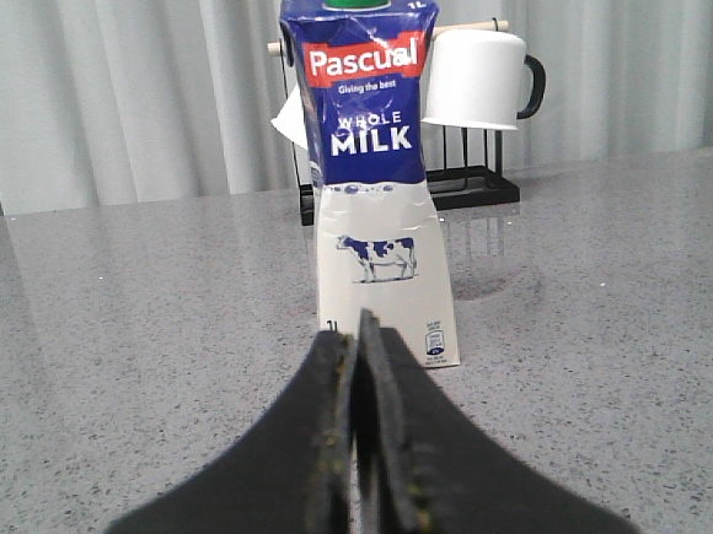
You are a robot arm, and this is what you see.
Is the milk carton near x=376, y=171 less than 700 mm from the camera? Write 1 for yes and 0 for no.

1

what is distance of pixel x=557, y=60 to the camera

733 mm

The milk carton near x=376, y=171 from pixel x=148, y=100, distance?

522 mm

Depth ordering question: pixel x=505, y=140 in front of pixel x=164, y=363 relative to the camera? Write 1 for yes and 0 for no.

0

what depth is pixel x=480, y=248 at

500 mm

